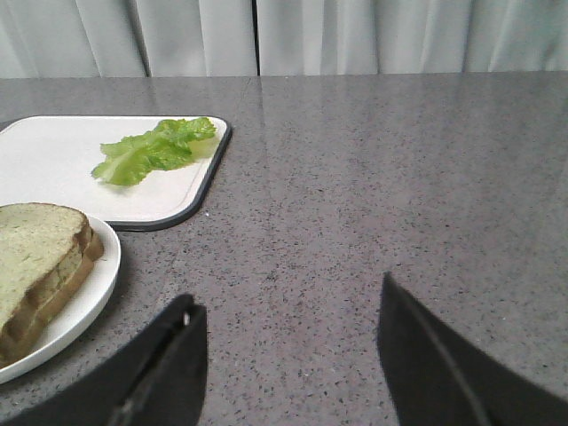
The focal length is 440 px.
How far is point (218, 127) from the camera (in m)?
0.566
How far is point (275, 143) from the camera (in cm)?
53.8
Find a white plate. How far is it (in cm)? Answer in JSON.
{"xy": [82, 310], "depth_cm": 31.7}
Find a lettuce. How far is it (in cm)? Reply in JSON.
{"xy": [170, 146], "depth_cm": 49.0}
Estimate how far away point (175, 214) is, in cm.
40.9
